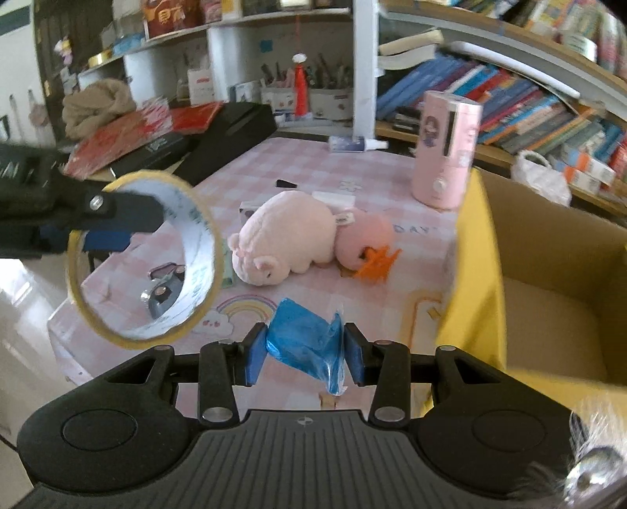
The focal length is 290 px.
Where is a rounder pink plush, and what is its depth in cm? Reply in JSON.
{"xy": [363, 237], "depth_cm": 27.0}
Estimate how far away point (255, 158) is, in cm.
53.8
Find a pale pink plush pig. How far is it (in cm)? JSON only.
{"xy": [286, 243], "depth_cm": 26.1}
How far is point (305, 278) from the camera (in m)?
0.297
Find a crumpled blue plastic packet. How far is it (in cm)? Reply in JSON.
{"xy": [304, 339], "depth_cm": 12.0}
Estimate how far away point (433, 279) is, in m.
0.290
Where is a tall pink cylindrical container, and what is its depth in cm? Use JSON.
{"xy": [447, 153], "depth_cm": 33.3}
